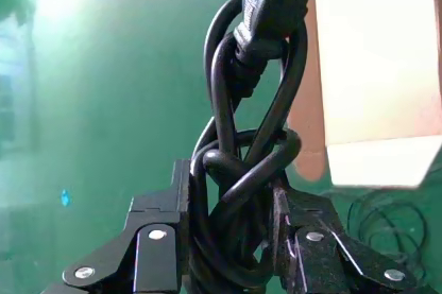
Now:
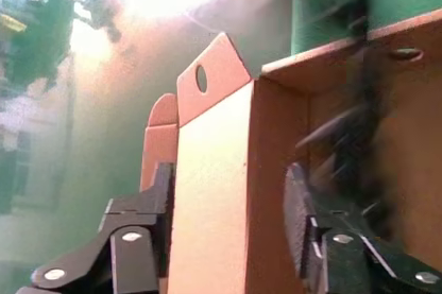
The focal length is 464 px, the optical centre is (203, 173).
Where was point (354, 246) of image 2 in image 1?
on the gripper
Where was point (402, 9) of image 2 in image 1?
out of view
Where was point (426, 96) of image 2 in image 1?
out of view
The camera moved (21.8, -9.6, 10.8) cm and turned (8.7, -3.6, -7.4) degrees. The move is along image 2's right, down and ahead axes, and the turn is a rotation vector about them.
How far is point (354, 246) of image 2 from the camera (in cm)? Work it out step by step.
In image 1: it moves with the camera, so can't triangulate
Estimated depth ~ 12.3 cm
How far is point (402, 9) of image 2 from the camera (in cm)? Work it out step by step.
In image 1: out of view, so can't triangulate
Estimated depth ~ 29.8 cm
